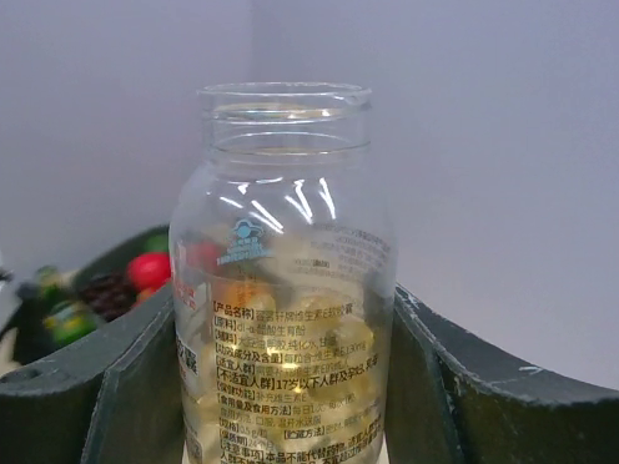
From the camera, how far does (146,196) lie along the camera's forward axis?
0.961m

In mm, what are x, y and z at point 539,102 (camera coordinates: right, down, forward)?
(251, -141, 541)

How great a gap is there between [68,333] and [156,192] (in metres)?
0.358

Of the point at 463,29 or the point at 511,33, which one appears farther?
the point at 463,29

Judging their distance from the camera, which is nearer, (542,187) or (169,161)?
(542,187)

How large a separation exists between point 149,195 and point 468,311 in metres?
0.629

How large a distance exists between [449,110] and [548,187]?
0.519 feet

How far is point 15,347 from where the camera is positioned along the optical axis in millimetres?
487

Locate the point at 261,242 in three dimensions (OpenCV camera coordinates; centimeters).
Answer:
(-1.0, 0.2, 9.9)

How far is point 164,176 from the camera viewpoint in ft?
3.168

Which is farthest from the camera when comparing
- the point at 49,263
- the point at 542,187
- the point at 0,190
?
the point at 49,263

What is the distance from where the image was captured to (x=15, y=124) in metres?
0.753

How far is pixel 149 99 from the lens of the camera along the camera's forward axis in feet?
2.852

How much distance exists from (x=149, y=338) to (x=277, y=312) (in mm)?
27

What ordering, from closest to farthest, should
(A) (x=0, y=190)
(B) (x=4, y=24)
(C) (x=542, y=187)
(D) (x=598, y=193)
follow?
(D) (x=598, y=193) < (C) (x=542, y=187) < (B) (x=4, y=24) < (A) (x=0, y=190)

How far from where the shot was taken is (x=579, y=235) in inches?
21.87

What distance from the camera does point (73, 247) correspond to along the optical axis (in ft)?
2.998

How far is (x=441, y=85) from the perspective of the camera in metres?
0.635

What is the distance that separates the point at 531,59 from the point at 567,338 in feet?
1.108

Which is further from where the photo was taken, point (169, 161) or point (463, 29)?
point (169, 161)

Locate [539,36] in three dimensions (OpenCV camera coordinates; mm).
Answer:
(240, -204, 515)

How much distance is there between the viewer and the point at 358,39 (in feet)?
2.370

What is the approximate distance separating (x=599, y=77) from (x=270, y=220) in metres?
0.505
